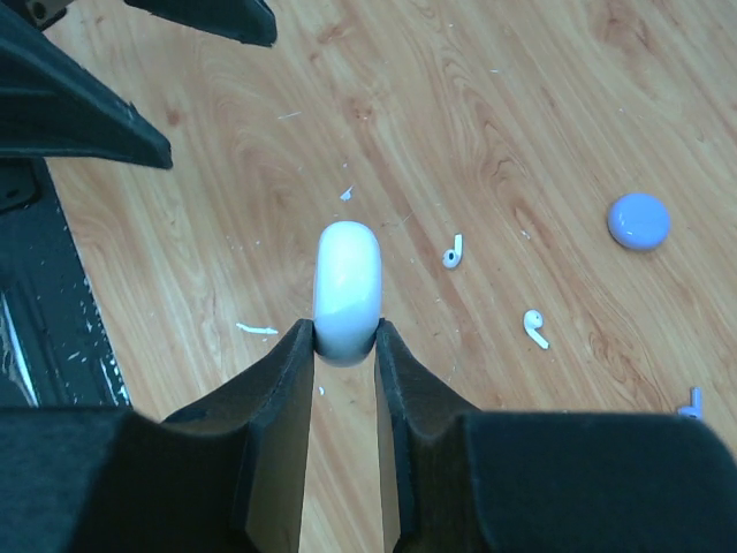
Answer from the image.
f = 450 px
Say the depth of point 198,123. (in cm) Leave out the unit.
40.3
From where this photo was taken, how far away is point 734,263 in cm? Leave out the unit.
39.1
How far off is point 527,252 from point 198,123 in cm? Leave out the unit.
31.5
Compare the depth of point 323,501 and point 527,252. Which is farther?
point 527,252
